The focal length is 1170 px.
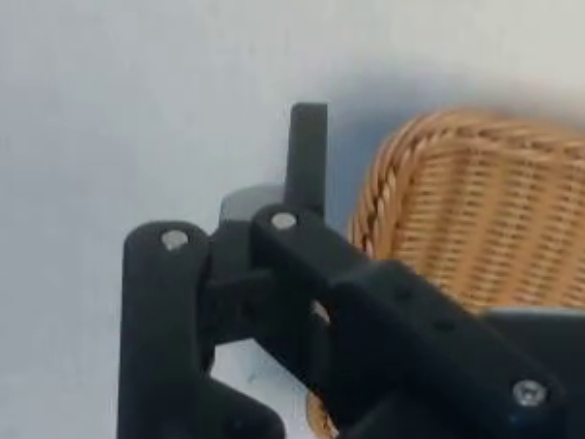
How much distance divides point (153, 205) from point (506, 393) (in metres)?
0.430

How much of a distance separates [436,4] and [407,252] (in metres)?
0.122

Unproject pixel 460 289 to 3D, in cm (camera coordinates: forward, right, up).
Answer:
(56.8, 8.1, -3.4)

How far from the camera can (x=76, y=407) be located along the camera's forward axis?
2.058 ft

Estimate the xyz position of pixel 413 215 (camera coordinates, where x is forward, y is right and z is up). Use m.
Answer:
(0.546, 0.056, 0.002)

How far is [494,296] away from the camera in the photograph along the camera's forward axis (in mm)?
570

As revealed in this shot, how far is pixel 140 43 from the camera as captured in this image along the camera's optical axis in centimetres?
50.7

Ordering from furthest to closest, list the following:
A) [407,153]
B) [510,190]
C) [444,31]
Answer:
[510,190] → [444,31] → [407,153]

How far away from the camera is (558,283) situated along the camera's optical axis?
56.8 centimetres

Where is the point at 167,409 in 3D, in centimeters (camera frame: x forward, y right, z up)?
(14.9, -1.6, -2.4)

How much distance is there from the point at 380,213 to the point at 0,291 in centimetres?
20.7

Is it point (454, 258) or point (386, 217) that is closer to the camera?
point (386, 217)

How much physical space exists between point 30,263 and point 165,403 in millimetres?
437

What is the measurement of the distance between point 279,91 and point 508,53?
100 millimetres

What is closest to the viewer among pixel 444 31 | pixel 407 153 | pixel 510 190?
pixel 407 153

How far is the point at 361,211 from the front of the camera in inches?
18.96

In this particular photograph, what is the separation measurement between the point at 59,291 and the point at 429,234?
0.182 metres

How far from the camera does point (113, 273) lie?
579mm

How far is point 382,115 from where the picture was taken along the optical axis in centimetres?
52.4

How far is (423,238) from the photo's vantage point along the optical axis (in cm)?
55.3

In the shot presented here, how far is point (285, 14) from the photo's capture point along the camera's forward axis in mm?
498

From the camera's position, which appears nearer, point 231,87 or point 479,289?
point 231,87
